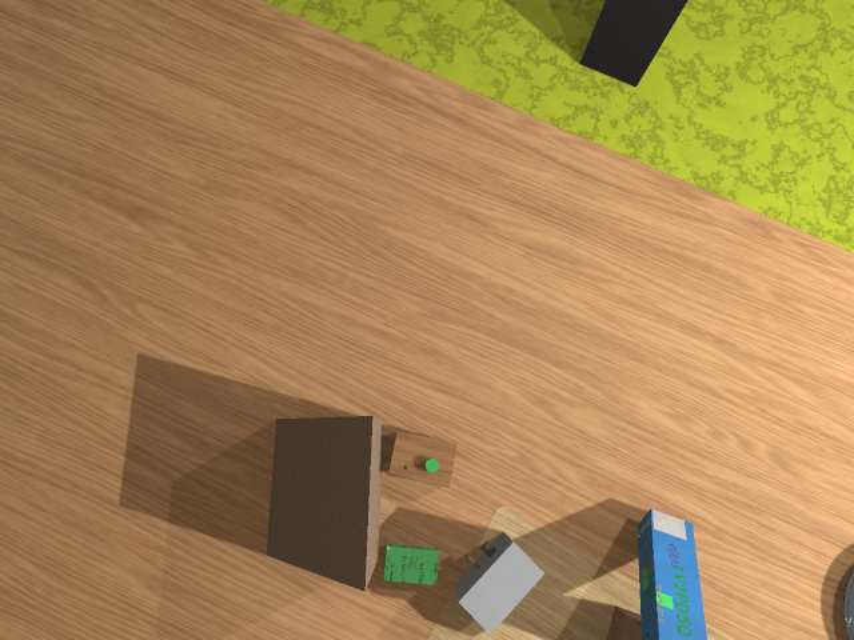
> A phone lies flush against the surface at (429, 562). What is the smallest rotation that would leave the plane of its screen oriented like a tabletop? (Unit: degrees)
0
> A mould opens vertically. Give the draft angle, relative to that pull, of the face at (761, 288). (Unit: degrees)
90
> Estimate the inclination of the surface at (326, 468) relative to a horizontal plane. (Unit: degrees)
52
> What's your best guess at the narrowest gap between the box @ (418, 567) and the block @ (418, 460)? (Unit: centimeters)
7
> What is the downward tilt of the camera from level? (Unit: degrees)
79
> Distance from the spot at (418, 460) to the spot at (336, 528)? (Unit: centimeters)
13
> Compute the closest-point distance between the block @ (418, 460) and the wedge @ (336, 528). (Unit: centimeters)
1
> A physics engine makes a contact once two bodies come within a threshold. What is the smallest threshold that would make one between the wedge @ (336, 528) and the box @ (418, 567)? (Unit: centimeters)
1
